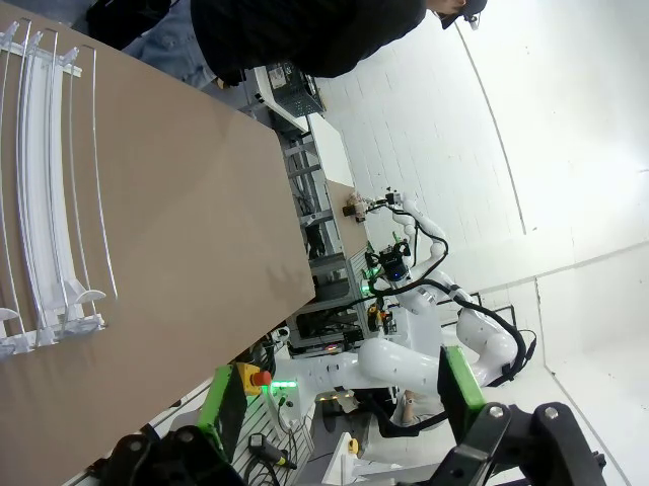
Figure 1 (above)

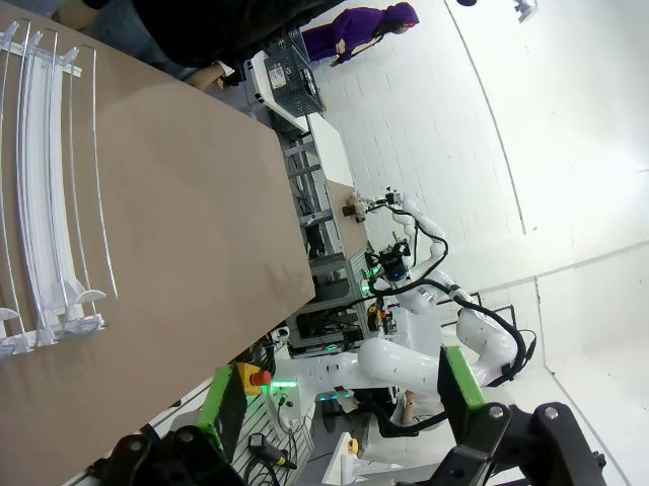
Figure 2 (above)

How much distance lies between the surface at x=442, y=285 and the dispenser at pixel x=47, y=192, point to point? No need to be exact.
About 107 centimetres apart.
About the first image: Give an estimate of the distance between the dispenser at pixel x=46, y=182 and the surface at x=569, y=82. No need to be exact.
~423 centimetres
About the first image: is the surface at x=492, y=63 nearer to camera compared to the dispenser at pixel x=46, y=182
no
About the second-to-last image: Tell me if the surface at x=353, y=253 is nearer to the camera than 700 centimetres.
yes
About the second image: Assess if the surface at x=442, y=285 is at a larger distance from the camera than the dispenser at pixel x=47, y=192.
yes
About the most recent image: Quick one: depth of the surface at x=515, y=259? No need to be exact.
The surface at x=515, y=259 sits about 338 centimetres away.
